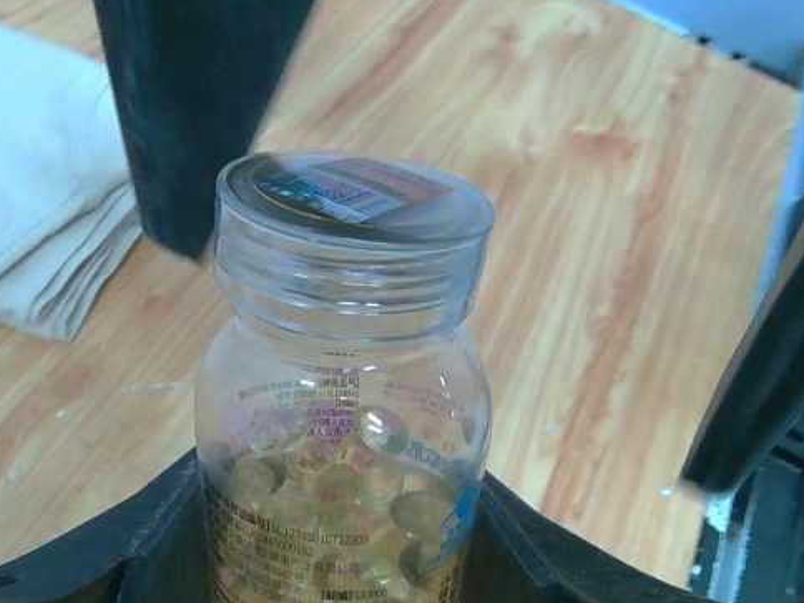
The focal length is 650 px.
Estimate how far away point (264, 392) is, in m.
0.095
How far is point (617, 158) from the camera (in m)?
0.394
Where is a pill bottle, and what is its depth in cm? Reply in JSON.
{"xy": [343, 407], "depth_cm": 9.3}
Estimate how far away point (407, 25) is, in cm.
42.1
